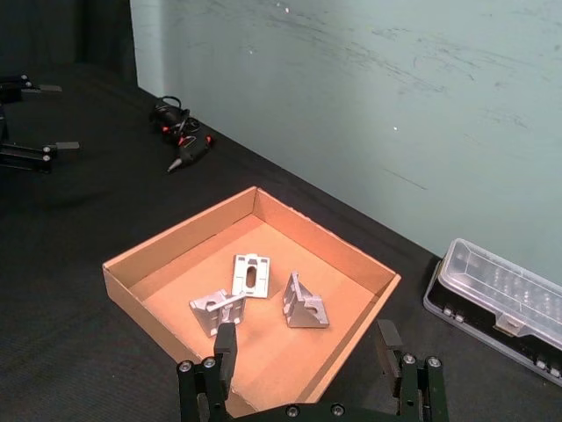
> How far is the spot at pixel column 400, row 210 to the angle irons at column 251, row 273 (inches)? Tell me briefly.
Just about 20.2 inches.
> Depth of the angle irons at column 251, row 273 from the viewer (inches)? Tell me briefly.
About 13.9 inches from the camera.
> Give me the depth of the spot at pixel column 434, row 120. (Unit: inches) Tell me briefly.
Close to 25.6 inches.
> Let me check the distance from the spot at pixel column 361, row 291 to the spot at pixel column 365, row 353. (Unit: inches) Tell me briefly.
About 3.0 inches, straight-line.
